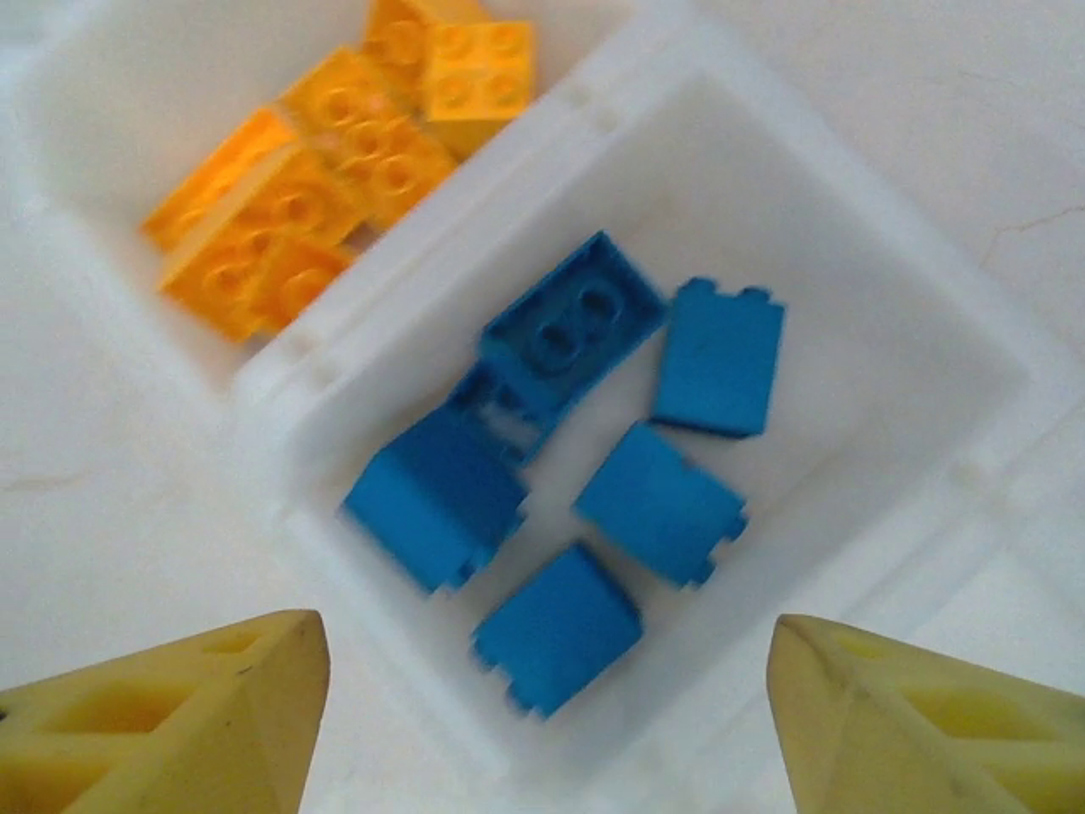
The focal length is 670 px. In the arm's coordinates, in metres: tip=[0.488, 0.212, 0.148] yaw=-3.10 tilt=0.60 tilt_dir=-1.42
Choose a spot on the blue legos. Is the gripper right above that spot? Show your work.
Blue legos: pixel (568, 331)
Going straight down, the gripper lands at: (570, 570)
Gap right in the picture ≈ 0.000 m
Gap up in the picture ≈ 0.065 m
Picture right, in the arm's axes = (cos(yaw), sin(yaw)) = (cos(-3.10), sin(-3.10)) = (-0.999, -0.042)
Picture up, in the arm's axes = (-sin(yaw), cos(yaw)) = (0.042, -0.999)
Move = gap right · picture right + gap up · picture up = 0.000 · (-0.999, -0.042) + 0.065 · (0.042, -0.999) = (0.003, -0.065) m
Goal = tip + move = (0.488, 0.212) + (0.003, -0.065) = (0.491, 0.147) m
Distance to move = √(0.003² + (-0.065)²) = 0.065 m
Lined up (within 0.02 m)? 0.065 ≥ 0.02, so no
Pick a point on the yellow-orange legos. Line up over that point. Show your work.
Yellow-orange legos: pixel (306, 195)
Going straight down, the gripper lands at: (570, 570)
Gap right in the picture ≈ -0.085 m
Gap up in the picture ≈ 0.116 m
Picture right, in the arm's axes = (cos(yaw), sin(yaw)) = (cos(-3.10), sin(-3.10)) = (-0.999, -0.042)
Picture up, in the arm's axes = (-sin(yaw), cos(yaw)) = (0.042, -0.999)
Move = gap right · picture right + gap up · picture up = -0.085 · (-0.999, -0.042) + 0.116 · (0.042, -0.999) = (0.090, -0.112) m
Goal = tip + move = (0.488, 0.212) + (0.090, -0.112) = (0.578, 0.100) m
Distance to move = √(0.090² + (-0.112)²) = 0.144 m
Already lined up (within 0.02 m)? 0.144 ≥ 0.02, so no
